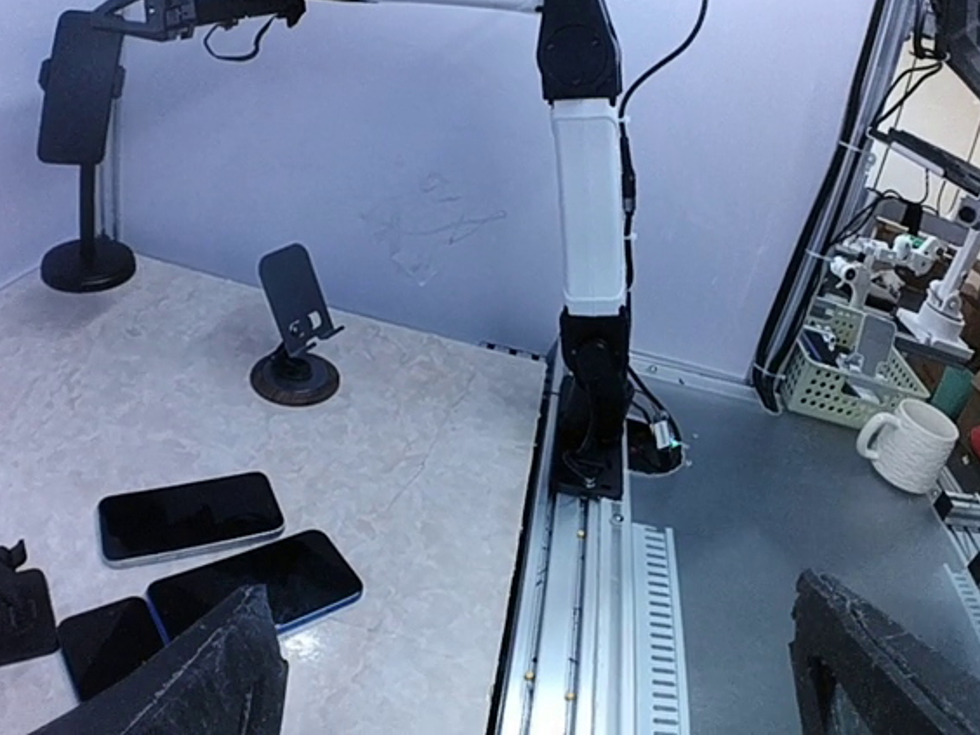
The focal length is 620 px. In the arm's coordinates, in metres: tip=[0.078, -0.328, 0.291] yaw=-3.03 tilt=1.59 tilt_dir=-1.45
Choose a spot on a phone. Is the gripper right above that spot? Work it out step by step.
Phone: at (172, 522)
Spot straight below the gripper: below the image
Error right in the image ~ -0.216 m
Error up in the image ~ 0.228 m
Image right, in the arm's axes = (cos(yaw), sin(yaw)) = (cos(-3.03), sin(-3.03)) = (-0.994, -0.111)
Image up, in the arm's axes = (-sin(yaw), cos(yaw)) = (0.111, -0.994)
Move = error right * image right + error up * image up = -0.216 * (-0.994, -0.111) + 0.228 * (0.111, -0.994) = (0.240, -0.203) m
Goal = tip + move = (0.078, -0.328) + (0.240, -0.203) = (0.318, -0.531) m
Length of the move = sqrt(0.240**2 + (-0.203)**2) = 0.314 m
Lined up (within 0.02 m)? 0.314 >= 0.02, so no
